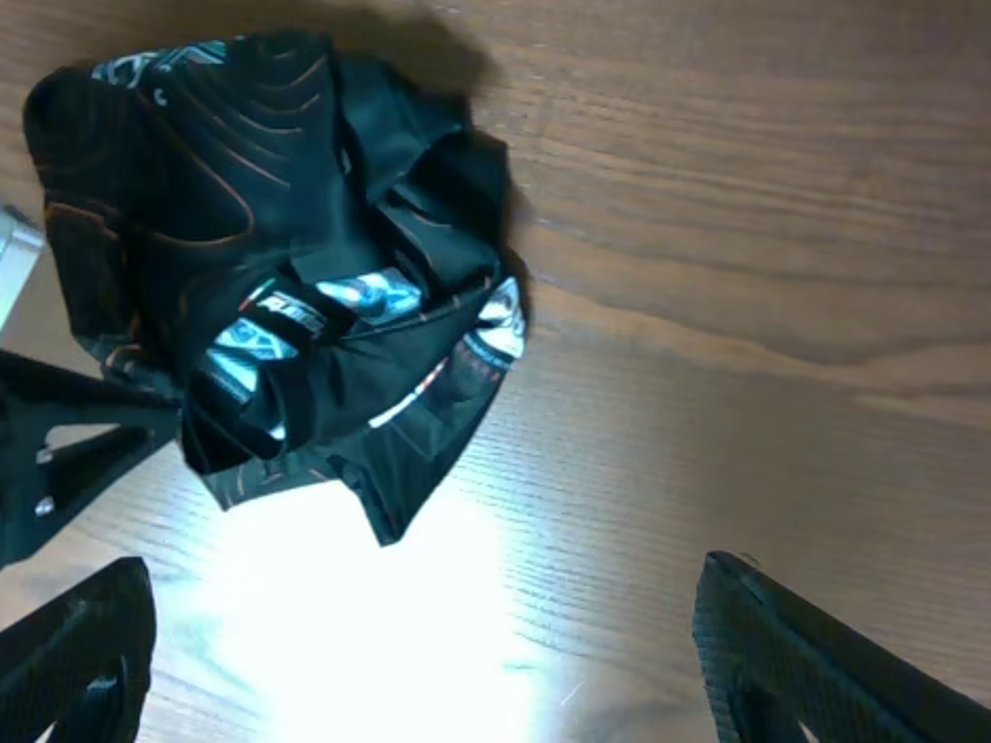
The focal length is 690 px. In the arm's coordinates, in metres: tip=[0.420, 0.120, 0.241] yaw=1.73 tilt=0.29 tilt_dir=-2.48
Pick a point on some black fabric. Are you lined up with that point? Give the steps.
Black fabric: pixel (259, 172)
Spot straight below the gripper: (494, 348)
Offset right in the picture ≈ -0.095 m
Offset up in the picture ≈ 0.077 m
Picture right, in the arm's axes = (cos(yaw), sin(yaw)) = (cos(1.73), sin(1.73)) = (-0.159, 0.987)
Picture up, in the arm's axes = (-sin(yaw), cos(yaw)) = (-0.987, -0.159)
Move = offset right · picture right + offset up · picture up = -0.095 · (-0.159, 0.987) + 0.077 · (-0.987, -0.159) = (-0.061, -0.106) m
Target = tip + move = (0.420, 0.120) + (-0.061, -0.106) = (0.359, 0.014) m
Length of the move = √((-0.061)² + (-0.106)²) = 0.122 m
Lined up (within 0.02 m)? 0.122 ≥ 0.02, so no
